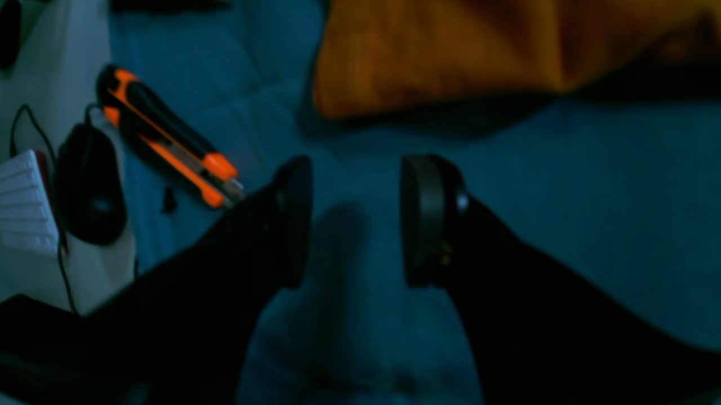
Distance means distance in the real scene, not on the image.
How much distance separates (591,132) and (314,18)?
13.4cm

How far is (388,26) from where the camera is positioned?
122mm

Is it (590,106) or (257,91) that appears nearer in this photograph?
(590,106)

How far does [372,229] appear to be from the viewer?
0.499ft

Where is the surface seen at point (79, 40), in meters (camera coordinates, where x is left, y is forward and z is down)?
(0.261, 0.273, -0.151)

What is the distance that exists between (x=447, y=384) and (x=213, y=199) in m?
0.17

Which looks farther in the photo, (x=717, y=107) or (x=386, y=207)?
(x=386, y=207)

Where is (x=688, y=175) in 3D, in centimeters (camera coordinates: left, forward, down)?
(-10.3, 9.6, -1.0)

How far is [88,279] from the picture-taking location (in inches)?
12.72

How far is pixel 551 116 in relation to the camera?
0.366 ft

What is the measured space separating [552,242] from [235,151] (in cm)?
17.8

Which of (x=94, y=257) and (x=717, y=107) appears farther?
(x=94, y=257)

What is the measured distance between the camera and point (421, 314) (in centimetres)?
14.5

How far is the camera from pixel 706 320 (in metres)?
0.10

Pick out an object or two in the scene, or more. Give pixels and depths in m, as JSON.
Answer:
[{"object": "knife", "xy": [169, 140], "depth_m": 0.202}]

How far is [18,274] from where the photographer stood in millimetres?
423

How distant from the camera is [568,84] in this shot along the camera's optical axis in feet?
0.34

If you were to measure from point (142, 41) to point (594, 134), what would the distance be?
11.40 inches
